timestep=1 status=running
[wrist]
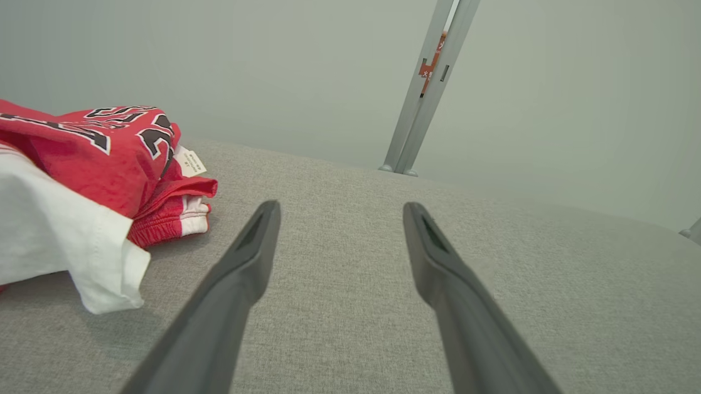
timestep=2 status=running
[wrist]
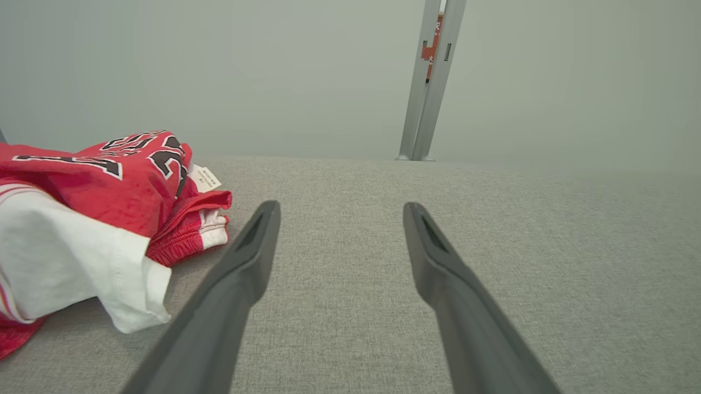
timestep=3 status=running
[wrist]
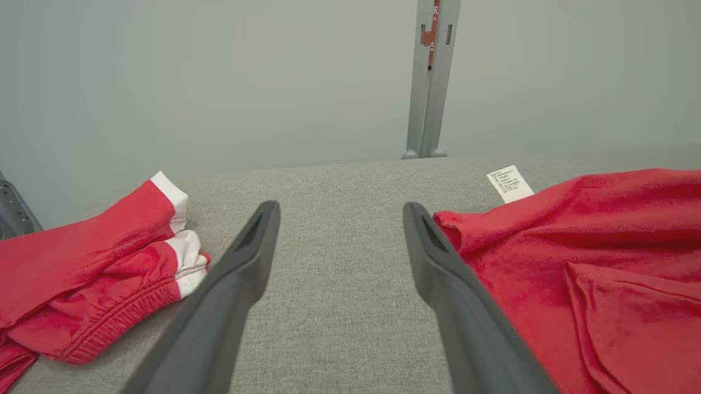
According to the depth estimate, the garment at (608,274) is 198 mm from the camera.
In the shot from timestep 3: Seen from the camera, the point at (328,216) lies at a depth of 295 mm.
